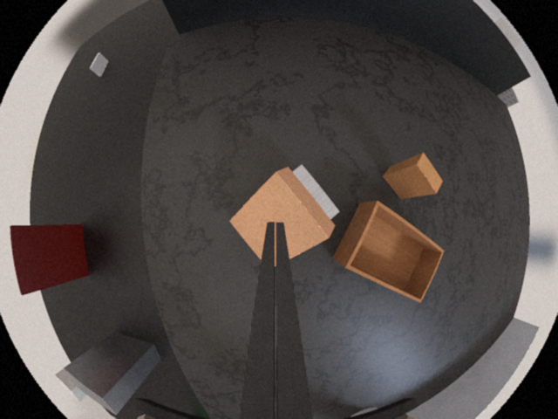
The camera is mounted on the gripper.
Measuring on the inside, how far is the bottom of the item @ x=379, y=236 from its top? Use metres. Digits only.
0.044
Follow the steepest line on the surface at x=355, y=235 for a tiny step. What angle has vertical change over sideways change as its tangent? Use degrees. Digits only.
90
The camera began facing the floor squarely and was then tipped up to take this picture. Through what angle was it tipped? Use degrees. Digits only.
2
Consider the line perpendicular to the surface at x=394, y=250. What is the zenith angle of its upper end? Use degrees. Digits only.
0
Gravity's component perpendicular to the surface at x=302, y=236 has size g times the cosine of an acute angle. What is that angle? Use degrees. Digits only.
39
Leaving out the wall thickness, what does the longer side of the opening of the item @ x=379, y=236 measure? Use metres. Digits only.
0.141
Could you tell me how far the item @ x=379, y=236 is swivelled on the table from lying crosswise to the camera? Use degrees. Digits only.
28
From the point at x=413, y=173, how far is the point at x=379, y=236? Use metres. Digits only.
0.100
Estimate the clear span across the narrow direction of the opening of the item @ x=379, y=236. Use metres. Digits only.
0.075
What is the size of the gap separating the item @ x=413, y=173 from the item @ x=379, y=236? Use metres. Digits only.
0.042
